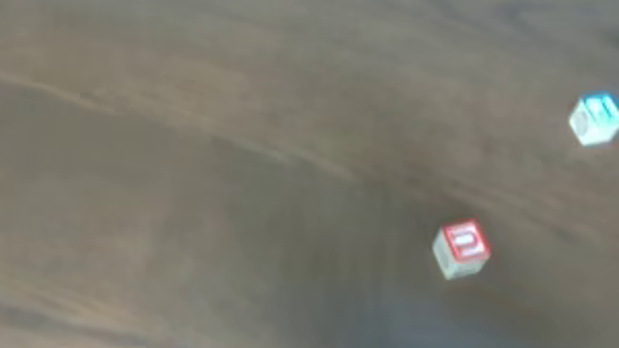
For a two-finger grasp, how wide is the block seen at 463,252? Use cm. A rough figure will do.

Around 4 centimetres, I'd say.

